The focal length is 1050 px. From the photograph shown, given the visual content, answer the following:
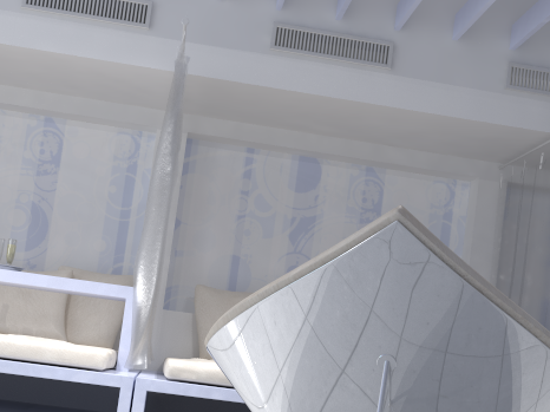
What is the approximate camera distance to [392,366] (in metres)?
2.03

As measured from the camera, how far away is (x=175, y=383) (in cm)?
475

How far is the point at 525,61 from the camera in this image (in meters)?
6.23

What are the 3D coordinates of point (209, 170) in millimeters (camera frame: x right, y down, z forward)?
(-444, -237, 7154)

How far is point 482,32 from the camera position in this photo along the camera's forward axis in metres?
6.23

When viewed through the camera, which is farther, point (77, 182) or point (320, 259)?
point (77, 182)

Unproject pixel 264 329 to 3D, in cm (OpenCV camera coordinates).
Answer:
(-2, 25, 212)

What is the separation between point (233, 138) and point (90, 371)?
2630mm

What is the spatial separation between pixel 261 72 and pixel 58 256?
1.97m

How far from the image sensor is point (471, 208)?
7217 mm

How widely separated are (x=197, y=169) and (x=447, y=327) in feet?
17.2

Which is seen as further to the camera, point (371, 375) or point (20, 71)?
point (20, 71)

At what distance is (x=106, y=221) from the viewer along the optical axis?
7.03 meters

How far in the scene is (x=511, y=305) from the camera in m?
1.98

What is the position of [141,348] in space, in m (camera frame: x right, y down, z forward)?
(-0.62, 0.66, 4.84)

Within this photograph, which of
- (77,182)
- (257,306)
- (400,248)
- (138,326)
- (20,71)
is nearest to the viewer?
(400,248)

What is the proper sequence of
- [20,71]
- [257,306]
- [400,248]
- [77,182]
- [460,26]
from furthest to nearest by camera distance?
[77,182], [20,71], [460,26], [257,306], [400,248]

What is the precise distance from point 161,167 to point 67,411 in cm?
206

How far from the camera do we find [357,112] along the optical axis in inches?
250

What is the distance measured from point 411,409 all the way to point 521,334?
0.26m

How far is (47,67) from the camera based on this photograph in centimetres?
629

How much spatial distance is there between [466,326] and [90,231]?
5275 millimetres

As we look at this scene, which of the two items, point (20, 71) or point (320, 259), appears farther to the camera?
point (20, 71)
